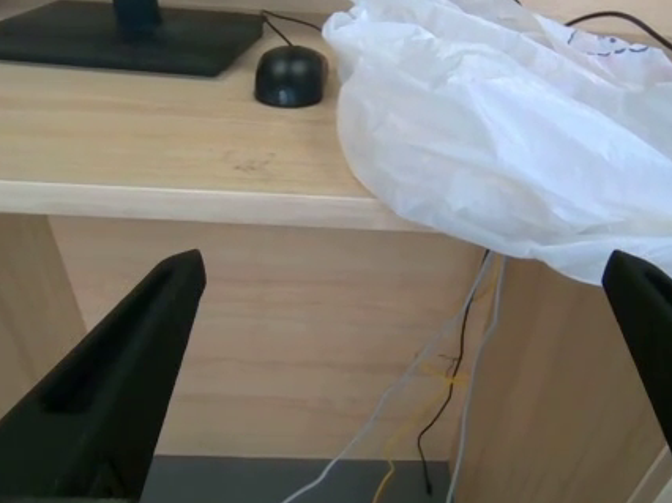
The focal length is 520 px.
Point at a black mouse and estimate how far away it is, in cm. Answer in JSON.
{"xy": [292, 73], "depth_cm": 36.2}
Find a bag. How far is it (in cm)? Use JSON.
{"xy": [537, 141], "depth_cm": 20.9}
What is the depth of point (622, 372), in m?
0.483
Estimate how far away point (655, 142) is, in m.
0.200
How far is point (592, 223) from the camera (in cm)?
21.3
